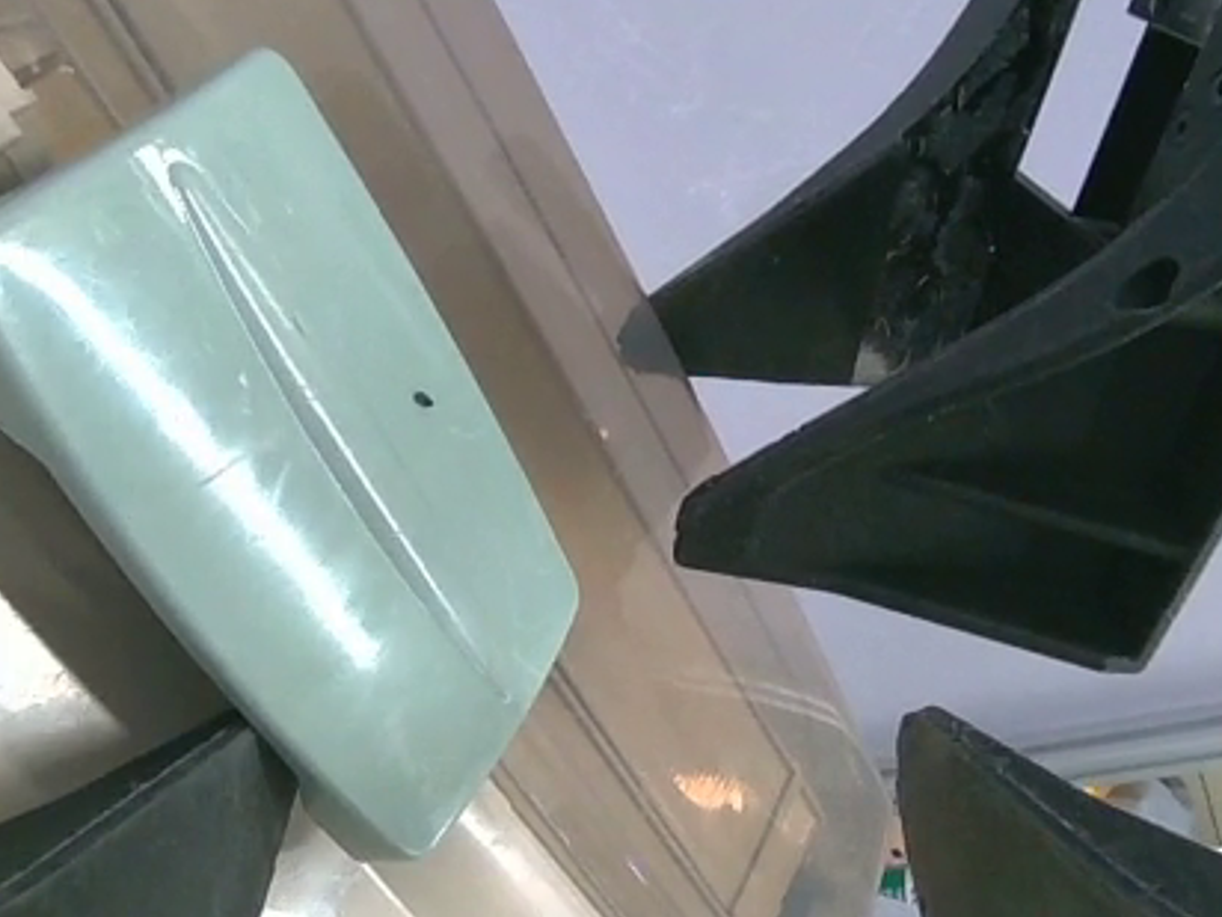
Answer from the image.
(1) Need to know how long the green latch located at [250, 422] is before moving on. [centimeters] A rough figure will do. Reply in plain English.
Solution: The object referred to as the green latch located at [250, 422] is roughly 8cm long.
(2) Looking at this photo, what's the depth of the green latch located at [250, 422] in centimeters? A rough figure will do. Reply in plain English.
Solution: The distance from the camera to the green latch located at [250, 422] is 12cm.
